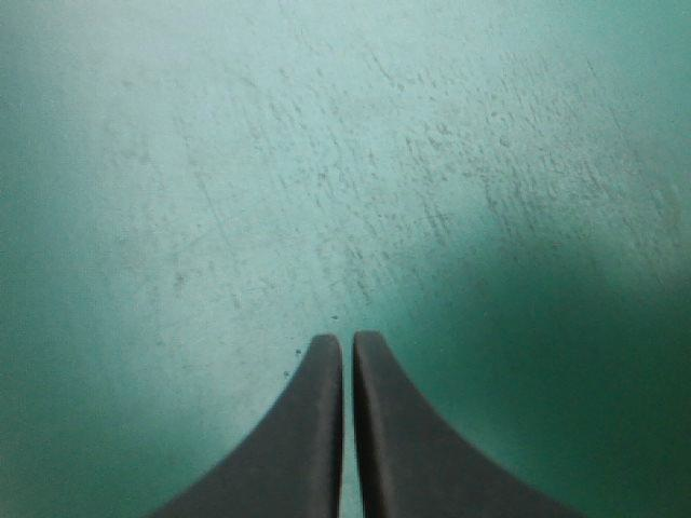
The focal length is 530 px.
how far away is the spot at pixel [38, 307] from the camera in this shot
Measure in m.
About 0.272 m
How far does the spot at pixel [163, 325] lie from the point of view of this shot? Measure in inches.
About 11.3 in
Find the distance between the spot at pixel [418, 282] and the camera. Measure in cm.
About 33.3 cm
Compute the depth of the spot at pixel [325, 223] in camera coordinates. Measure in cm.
About 33.6 cm
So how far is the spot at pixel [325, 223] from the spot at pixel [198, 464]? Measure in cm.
About 15.2 cm
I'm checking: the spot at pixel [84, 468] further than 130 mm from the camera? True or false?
True
